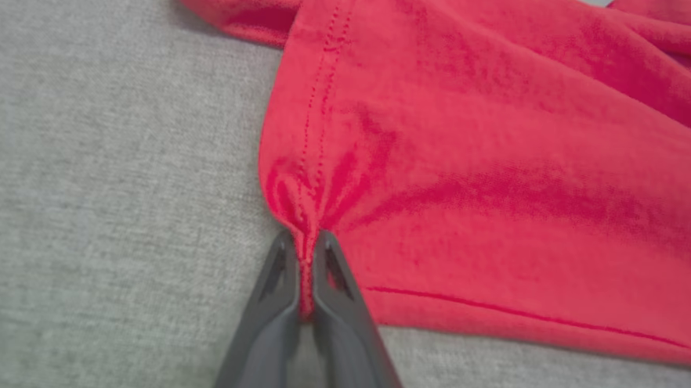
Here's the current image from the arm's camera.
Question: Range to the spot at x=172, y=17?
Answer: Its depth is about 14.3 cm.

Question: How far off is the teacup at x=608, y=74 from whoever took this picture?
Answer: I can't tell, because I don't see any teacup.

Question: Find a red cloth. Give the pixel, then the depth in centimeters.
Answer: x=519, y=181, 12.0 cm

